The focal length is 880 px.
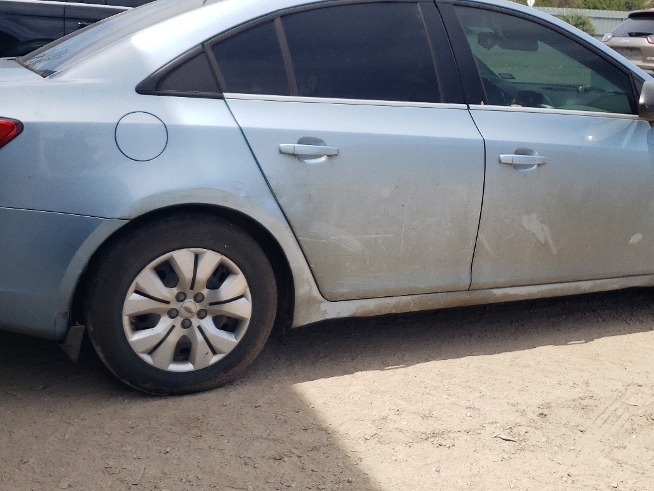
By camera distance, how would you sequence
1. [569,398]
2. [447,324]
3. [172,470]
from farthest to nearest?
[447,324] → [569,398] → [172,470]

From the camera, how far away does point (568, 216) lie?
13.2ft

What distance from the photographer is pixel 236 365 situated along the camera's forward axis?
357cm

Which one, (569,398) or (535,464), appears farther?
(569,398)

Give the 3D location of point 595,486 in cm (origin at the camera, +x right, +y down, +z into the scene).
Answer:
(90, 81, 296)

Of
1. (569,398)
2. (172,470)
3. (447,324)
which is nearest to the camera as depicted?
(172,470)

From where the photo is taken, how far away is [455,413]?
3471 millimetres

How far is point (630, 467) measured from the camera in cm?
308

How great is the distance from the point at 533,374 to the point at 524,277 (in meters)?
0.46

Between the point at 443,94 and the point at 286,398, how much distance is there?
1476 millimetres

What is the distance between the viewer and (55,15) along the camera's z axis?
8268mm

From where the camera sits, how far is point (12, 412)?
336 cm

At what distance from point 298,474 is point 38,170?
1409mm

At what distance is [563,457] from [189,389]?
145 cm

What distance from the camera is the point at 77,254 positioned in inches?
127

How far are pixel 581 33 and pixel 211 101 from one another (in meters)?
1.97

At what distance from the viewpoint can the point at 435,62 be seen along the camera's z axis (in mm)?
3866

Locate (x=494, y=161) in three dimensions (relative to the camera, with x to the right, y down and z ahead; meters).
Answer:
(0.74, -0.37, 3.84)

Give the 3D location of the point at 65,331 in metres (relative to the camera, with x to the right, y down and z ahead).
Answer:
(-0.98, 0.32, 3.34)

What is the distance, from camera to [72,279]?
10.7 ft

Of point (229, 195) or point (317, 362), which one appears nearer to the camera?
point (229, 195)

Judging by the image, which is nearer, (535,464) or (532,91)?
(535,464)

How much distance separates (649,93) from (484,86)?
2.77ft
